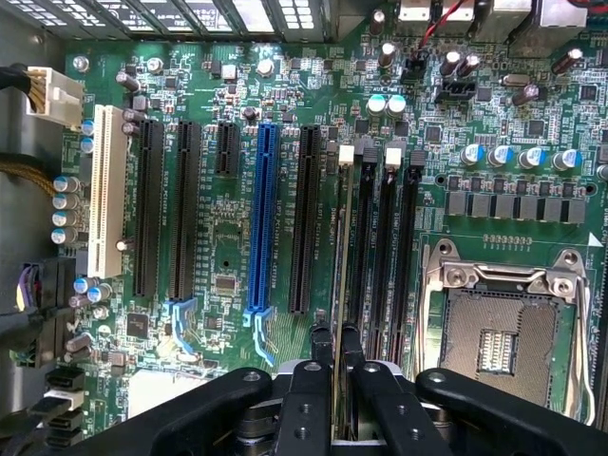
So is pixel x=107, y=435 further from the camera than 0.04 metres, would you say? yep
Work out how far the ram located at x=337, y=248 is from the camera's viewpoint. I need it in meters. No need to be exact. 0.18 metres
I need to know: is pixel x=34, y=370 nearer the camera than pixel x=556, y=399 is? nope
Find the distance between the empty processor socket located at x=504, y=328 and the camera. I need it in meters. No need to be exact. 0.17 metres
